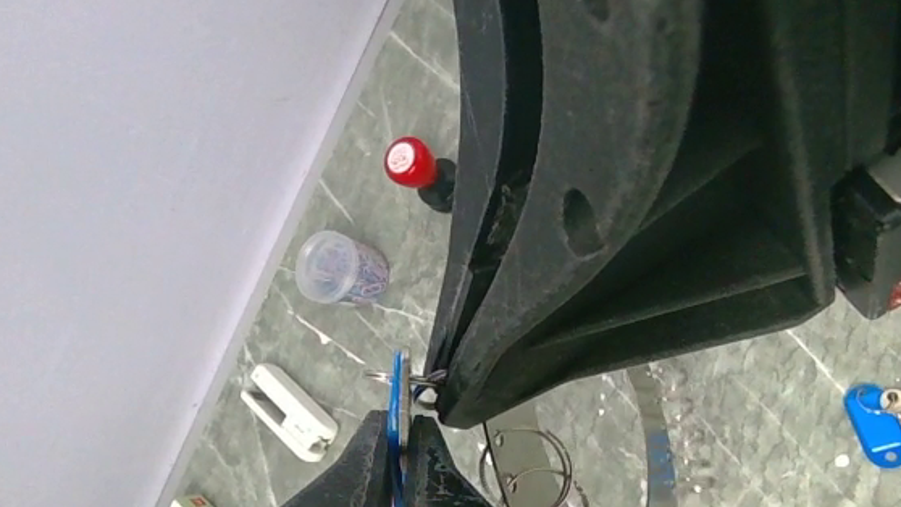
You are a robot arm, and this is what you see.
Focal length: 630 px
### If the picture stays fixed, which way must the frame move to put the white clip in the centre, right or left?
left

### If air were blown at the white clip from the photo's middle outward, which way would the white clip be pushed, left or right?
left

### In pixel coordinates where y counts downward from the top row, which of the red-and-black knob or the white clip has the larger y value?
the white clip

